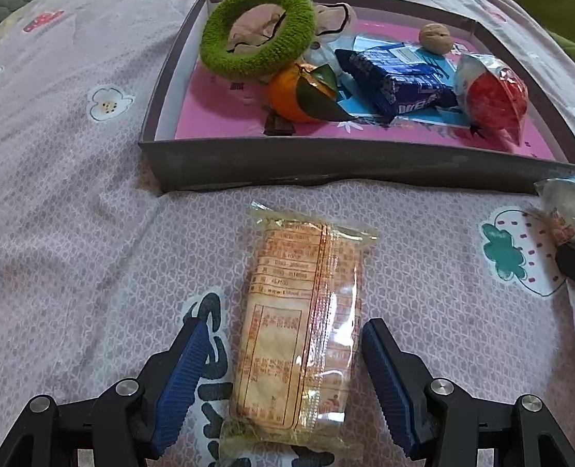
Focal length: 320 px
<question>In this image, is the cracker packet at (301, 332) over 6 cm away from the camera?
(1) Yes (2) No</question>
<answer>1</answer>
<question>What's the depth of the tray wall at (345, 167) in this frame?
(1) 15.3 cm (2) 3.4 cm (3) 7.3 cm</question>
<answer>1</answer>
<question>distance from camera to the point at (474, 152)?
(1) 1.5 cm (2) 14.5 cm (3) 3.3 cm (4) 6.9 cm</question>
<answer>2</answer>
<question>How far off is the cracker packet at (301, 332) from the tray wall at (345, 167)?
(1) 8.7 cm (2) 15.6 cm (3) 28.0 cm (4) 4.9 cm</question>
<answer>1</answer>
<question>dist the point at (474, 152) to the point at (490, 41)?
(1) 46.5 cm (2) 23.0 cm (3) 32.7 cm</question>
<answer>2</answer>
<question>Next, the distance between the point at (289, 285) and the point at (467, 79).
(1) 9.7 cm (2) 18.2 cm (3) 2.7 cm (4) 5.1 cm</question>
<answer>2</answer>
<question>What's the camera-distance offset of the point at (490, 41) beyond the point at (437, 193)?
(1) 19.1 cm (2) 8.7 cm</question>
<answer>2</answer>
